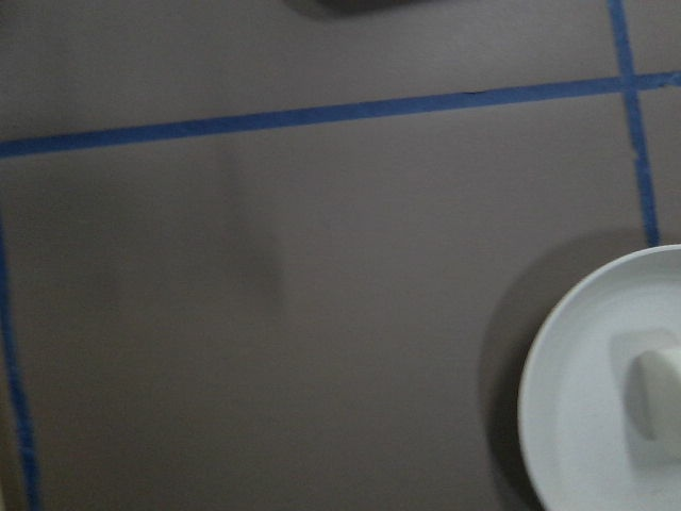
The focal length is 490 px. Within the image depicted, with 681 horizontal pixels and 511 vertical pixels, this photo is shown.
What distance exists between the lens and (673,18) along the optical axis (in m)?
0.314

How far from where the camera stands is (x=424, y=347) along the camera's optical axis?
0.304 m

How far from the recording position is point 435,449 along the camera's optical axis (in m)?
0.302

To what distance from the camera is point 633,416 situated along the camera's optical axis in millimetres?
301

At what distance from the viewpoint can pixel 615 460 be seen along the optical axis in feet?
0.982

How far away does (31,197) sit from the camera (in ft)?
0.996

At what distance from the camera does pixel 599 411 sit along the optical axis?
0.301 meters

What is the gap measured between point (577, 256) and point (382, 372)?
5.55 inches

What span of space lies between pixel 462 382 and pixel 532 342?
0.165ft

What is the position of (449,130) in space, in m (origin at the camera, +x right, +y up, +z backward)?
(0.068, 0.080, -0.309)

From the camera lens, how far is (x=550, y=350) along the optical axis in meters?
0.291

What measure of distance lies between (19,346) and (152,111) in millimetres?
165

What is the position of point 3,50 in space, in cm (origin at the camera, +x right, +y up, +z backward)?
(-20.9, 12.9, -30.5)

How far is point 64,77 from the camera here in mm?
305

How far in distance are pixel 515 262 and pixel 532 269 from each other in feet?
0.038

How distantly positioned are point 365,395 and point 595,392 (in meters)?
0.140

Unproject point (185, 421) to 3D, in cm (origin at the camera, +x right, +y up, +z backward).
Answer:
(-9.4, -9.9, -30.0)

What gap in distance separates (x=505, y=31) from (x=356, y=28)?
9.4 centimetres
